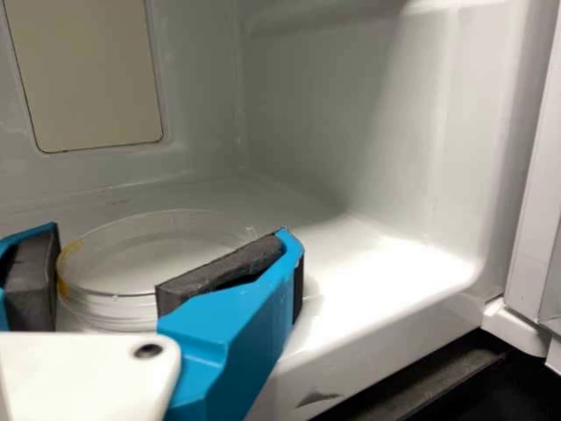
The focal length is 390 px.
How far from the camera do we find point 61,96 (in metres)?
0.297

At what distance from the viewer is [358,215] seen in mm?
252

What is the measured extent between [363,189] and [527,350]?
0.117 m

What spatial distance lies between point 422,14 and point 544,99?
0.065 m

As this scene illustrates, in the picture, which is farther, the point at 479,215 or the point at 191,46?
the point at 191,46

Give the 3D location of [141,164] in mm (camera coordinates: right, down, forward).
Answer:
(-117, -37, 341)

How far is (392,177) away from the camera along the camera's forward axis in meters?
0.220

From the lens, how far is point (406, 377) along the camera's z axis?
186mm

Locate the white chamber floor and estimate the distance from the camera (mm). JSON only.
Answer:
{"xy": [377, 264], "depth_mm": 204}

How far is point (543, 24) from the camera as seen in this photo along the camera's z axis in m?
0.144

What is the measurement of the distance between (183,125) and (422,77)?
0.720 ft

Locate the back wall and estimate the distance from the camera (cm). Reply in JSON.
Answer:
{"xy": [202, 167], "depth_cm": 36.5}

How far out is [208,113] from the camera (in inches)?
13.89

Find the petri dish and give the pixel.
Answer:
(132, 264)

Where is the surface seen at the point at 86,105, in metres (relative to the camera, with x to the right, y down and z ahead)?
(-0.148, -0.079, 0.307)

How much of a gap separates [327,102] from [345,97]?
19mm

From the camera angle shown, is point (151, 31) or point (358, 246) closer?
point (358, 246)

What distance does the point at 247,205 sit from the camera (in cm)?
29.0

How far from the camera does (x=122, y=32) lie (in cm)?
30.4

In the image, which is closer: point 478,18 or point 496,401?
point 478,18
